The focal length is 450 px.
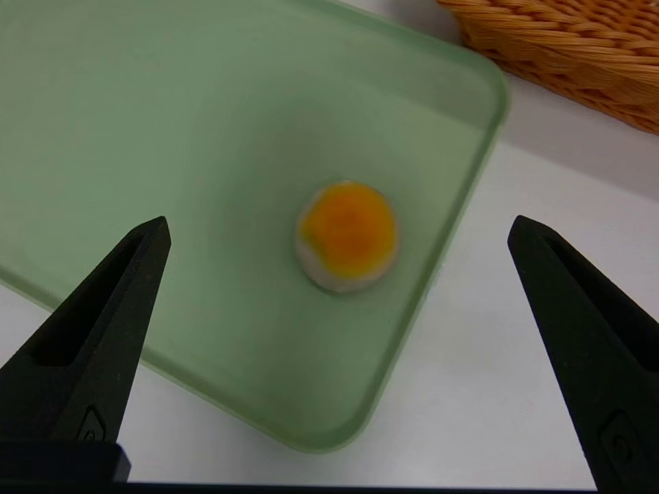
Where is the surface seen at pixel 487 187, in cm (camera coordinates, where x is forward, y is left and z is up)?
(29.3, -10.1, 3.8)

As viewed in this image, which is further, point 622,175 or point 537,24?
point 622,175

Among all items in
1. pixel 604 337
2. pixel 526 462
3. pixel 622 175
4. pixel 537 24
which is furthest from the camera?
pixel 622 175

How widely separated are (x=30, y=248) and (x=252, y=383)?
0.178m

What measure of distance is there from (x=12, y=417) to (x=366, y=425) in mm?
229

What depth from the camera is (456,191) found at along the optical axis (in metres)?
0.289

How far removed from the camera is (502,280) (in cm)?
28.1

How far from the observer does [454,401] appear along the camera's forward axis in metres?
0.267

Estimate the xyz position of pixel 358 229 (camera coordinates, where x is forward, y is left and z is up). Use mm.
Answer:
(249, -16, 10)

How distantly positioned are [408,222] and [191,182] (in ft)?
0.479

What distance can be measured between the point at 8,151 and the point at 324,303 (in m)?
0.251

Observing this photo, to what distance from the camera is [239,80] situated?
0.310 meters

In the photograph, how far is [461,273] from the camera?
0.926 ft

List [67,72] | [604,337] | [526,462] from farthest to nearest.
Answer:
[67,72] → [526,462] → [604,337]

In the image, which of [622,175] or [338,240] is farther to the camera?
[622,175]

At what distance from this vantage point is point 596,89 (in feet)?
0.928

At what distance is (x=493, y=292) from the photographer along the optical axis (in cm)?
27.9

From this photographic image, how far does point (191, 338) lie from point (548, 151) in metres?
0.259

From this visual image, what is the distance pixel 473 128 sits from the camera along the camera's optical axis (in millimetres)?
298

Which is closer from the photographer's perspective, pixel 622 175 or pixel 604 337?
pixel 604 337

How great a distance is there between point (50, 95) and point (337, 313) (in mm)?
260

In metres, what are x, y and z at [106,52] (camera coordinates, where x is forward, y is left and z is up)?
(0.317, 0.164, 0.143)

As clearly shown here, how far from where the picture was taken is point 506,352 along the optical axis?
272mm
